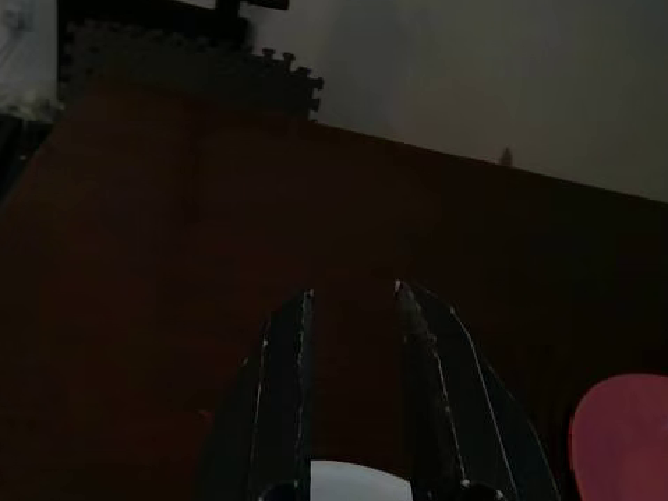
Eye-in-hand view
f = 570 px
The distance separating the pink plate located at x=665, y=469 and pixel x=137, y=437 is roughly 0.296 m.
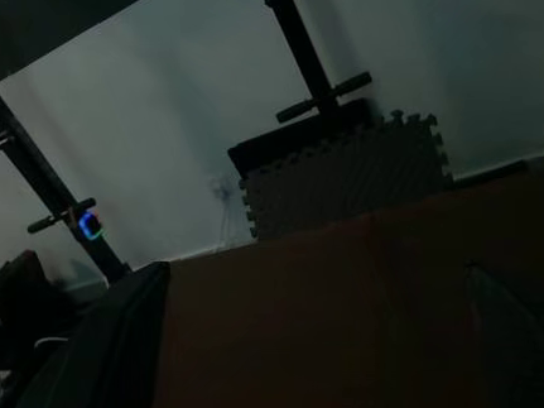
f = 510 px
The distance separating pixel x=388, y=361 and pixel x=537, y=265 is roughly 0.124 m.
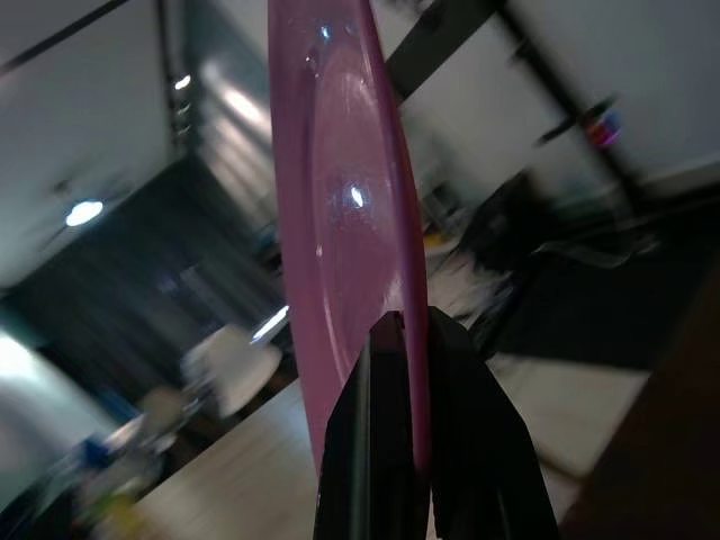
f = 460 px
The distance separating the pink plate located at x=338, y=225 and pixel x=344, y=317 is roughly 0.035 m.
